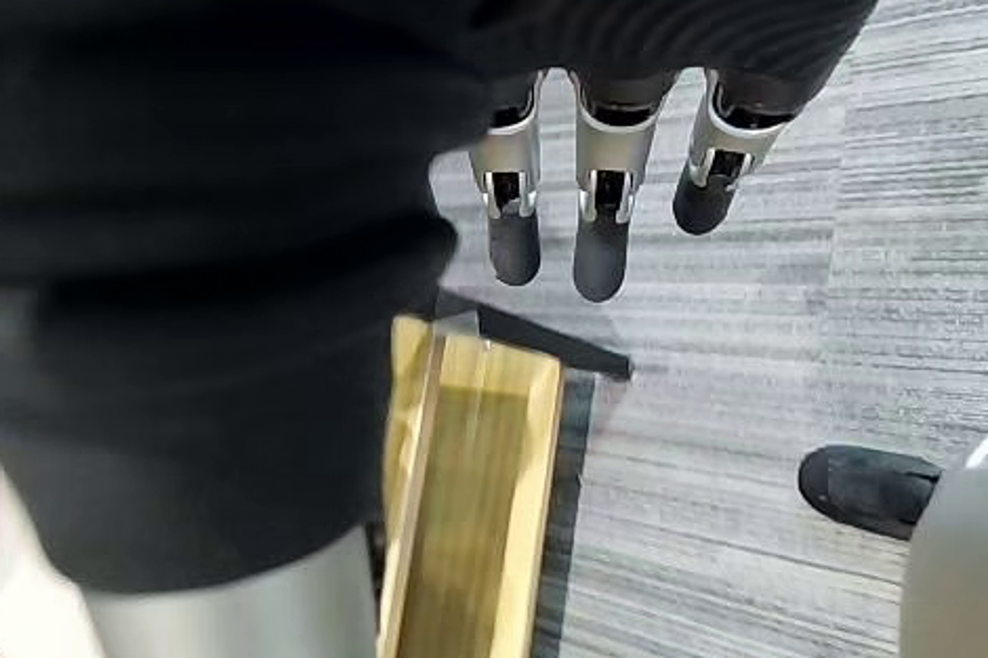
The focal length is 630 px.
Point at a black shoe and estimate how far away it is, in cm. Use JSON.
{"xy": [873, 490], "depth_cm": 49.5}
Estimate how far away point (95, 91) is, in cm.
3.5
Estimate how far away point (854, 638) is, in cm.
50.8
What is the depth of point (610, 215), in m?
0.154
